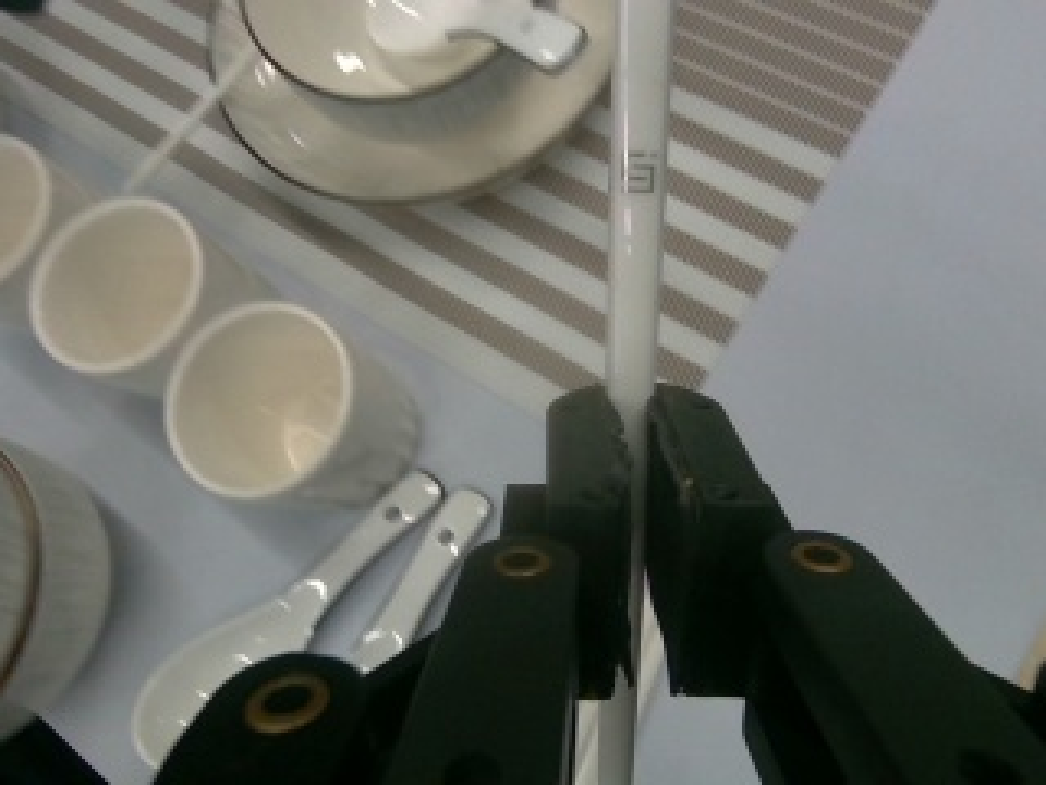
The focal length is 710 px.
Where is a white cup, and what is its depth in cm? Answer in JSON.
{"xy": [289, 417], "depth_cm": 26.9}
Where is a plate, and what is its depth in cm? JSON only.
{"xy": [348, 165], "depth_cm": 30.0}
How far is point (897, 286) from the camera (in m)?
0.268
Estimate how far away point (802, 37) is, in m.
0.298
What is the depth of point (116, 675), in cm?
27.4
